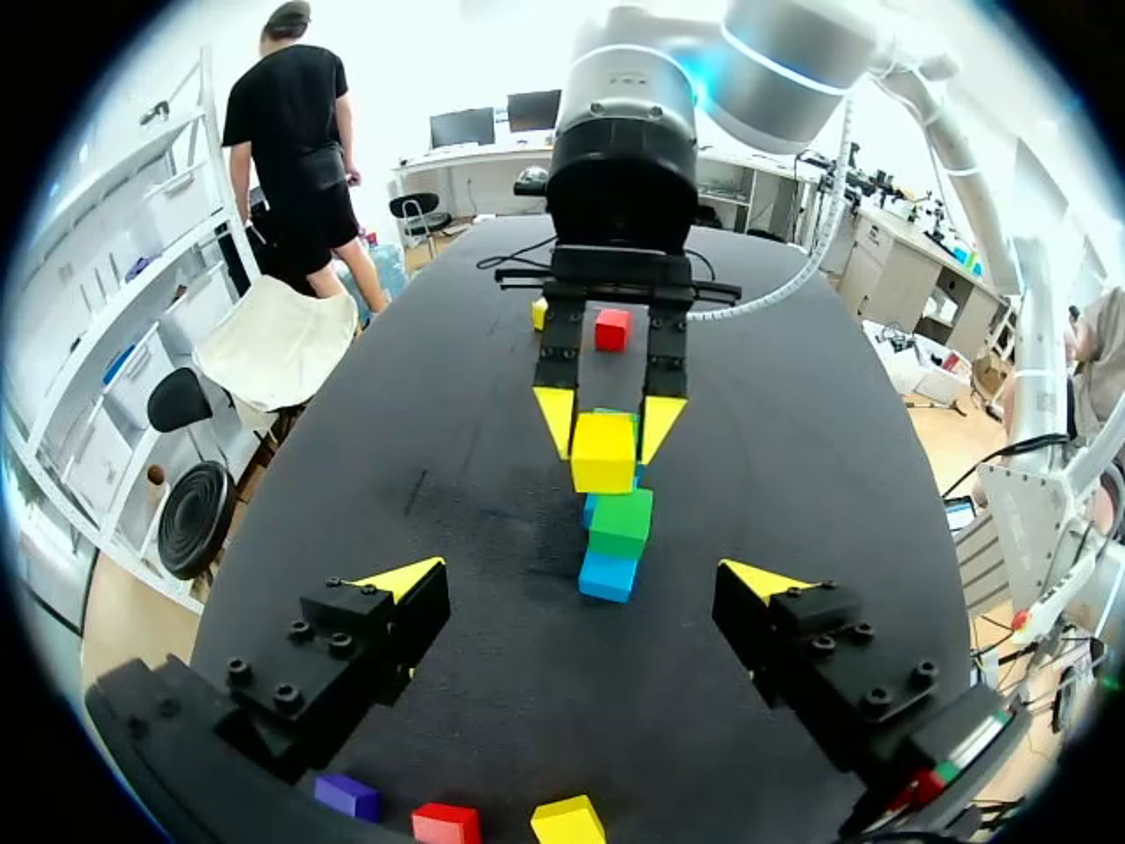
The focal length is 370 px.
On the screen, to get to the green cube located at (623, 517), which vertical direction does the red cube located at (610, 329) need to take? Down.
Would you say the yellow cube located at (603, 452) is wider than 10 millimetres? Write 1 for yes and 0 for no. 1
With the gripper camera view in mind, would the green cube located at (623, 517) be wider than 70 millimetres? Write 1 for yes and 0 for no. 0
in terms of distance from the camera, is the green cube located at (623, 517) farther or closer than the red cube located at (610, 329)? Closer.
What depth direction, closer to the camera or farther from it, takes the yellow cube located at (603, 452) to the red cube located at (610, 329)? Farther.
